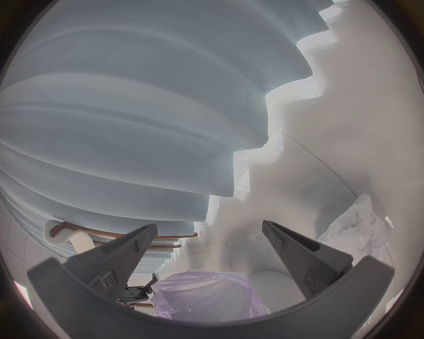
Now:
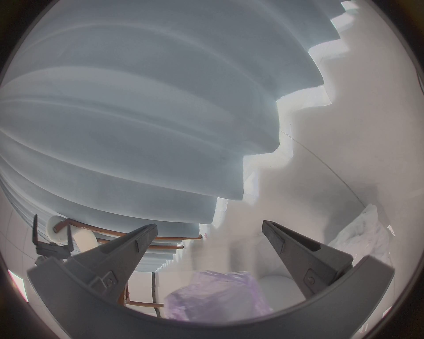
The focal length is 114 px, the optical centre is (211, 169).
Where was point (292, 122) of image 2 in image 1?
[281, 116]
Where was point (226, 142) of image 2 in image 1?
[214, 138]
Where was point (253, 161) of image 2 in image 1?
[243, 156]
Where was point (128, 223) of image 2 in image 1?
[123, 224]
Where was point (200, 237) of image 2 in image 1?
[195, 235]
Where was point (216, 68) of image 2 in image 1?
[200, 64]
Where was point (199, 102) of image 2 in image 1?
[182, 99]
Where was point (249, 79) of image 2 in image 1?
[235, 74]
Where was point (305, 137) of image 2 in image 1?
[295, 131]
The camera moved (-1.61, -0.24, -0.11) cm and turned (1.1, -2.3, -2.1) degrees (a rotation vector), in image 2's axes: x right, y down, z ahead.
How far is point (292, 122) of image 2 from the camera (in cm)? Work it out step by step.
Match in image 1: (281, 116)
Lens distortion: too large to triangulate
Depth ≈ 24.5 cm
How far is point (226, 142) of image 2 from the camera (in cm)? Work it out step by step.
Match in image 1: (214, 138)
Lens distortion: small
Corrected for the turn = (214, 138) rotated by (-1.1, 2.3, 2.1) degrees = (220, 140)
Shift in x = 220 − 226 = -6 px, too small to triangulate
Depth ≈ 27.3 cm
